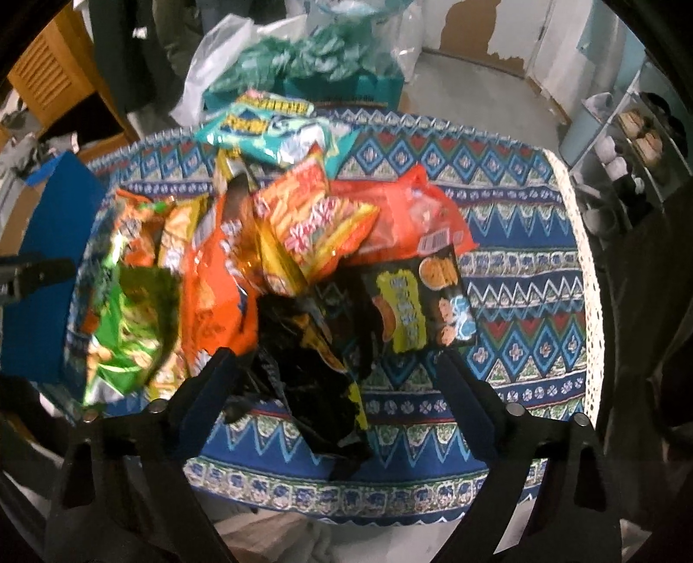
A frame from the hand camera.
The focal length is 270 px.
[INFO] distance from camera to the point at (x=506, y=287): 0.214 meters
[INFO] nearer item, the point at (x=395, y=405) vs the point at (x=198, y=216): the point at (x=395, y=405)
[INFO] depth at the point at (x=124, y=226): 0.189 meters
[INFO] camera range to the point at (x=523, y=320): 0.201 meters
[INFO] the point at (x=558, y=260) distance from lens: 0.199 meters
